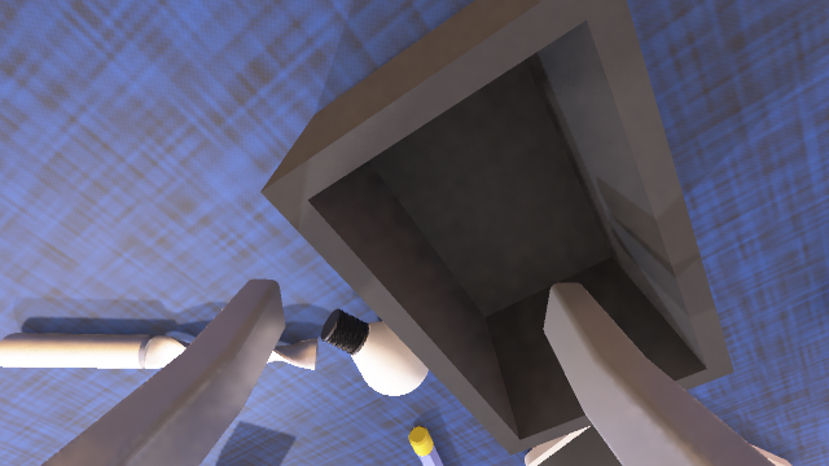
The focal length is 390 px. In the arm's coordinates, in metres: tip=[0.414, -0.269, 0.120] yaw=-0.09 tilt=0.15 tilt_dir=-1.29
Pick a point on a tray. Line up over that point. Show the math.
Tray: pixel (508, 206)
Going straight down, the gripper lands at: (409, 230)
Offset right in the image ≈ 0.030 m
Offset up in the image ≈ 0.010 m
Image right, in the arm's axes = (cos(yaw), sin(yaw)) = (cos(-0.09), sin(-0.09)) = (0.996, -0.090)
Image up, in the arm's axes = (-sin(yaw), cos(yaw)) = (0.090, 0.996)
Move = offset right × image right + offset up × image up = 0.030 × (0.996, -0.090) + 0.010 × (0.090, 0.996) = (0.031, 0.007) m
Goal = tip + move = (0.414, -0.269) + (0.031, 0.007) = (0.445, -0.262) m
Distance to move = √(0.031² + 0.007²) = 0.032 m
Lined up before moving (within 0.02 m)? 0.032 ≥ 0.02, so no
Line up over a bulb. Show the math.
Bulb: pixel (376, 352)
Going straight down, the gripper lands at: (409, 230)
Offset right in the image ≈ -0.012 m
Offset up in the image ≈ -0.035 m
Image right, in the arm's axes = (cos(yaw), sin(yaw)) = (cos(-0.09), sin(-0.09)) = (0.996, -0.090)
Image up, in the arm's axes = (-sin(yaw), cos(yaw)) = (0.090, 0.996)
Move = offset right × image right + offset up × image up = -0.012 × (0.996, -0.090) + (-0.035) × (0.090, 0.996) = (-0.015, -0.034) m
Goal = tip + move = (0.414, -0.269) + (-0.015, -0.034) = (0.399, -0.303) m
Distance to move = √((-0.015)² + (-0.034)²) = 0.037 m
Lined up before moving (within 0.02 m)? 0.037 ≥ 0.02, so no
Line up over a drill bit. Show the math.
Drill bit: pixel (119, 351)
Going straight down, the gripper lands at: (409, 230)
Offset right in the image ≈ -0.102 m
Offset up in the image ≈ -0.042 m
Image right, in the arm's axes = (cos(yaw), sin(yaw)) = (cos(-0.09), sin(-0.09)) = (0.996, -0.090)
Image up, in the arm's axes = (-sin(yaw), cos(yaw)) = (0.090, 0.996)
Move = offset right × image right + offset up × image up = -0.102 × (0.996, -0.090) + (-0.042) × (0.090, 0.996) = (-0.105, -0.033) m
Goal = tip + move = (0.414, -0.269) + (-0.105, -0.033) = (0.309, -0.302) m
Distance to move = √((-0.105)² + (-0.033)²) = 0.110 m
Lined up before moving (within 0.02 m)? 0.110 ≥ 0.02, so no
